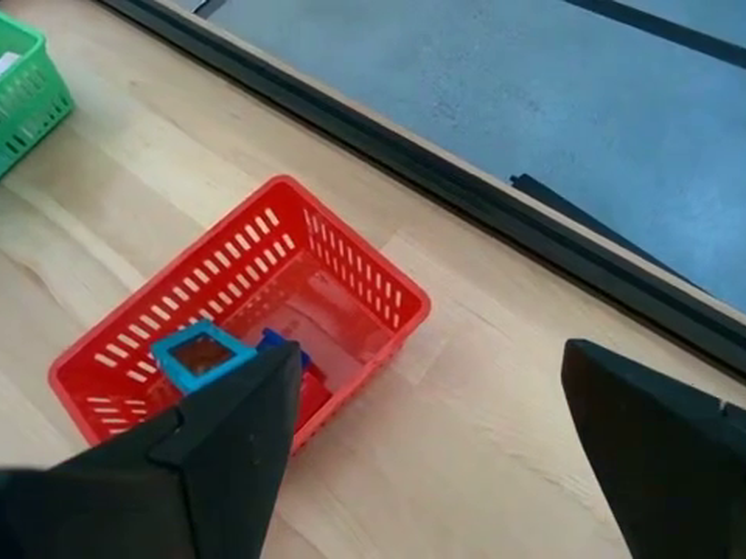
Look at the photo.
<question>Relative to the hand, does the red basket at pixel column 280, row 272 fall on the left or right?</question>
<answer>left</answer>
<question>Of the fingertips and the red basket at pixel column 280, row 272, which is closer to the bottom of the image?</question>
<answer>the fingertips</answer>
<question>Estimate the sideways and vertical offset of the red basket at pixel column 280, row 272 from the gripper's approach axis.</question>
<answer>left: 7.8 cm; down: 4.9 cm</answer>
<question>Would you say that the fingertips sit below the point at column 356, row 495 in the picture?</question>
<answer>no</answer>
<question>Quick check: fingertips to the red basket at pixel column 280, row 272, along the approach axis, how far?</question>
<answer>19.0 cm</answer>
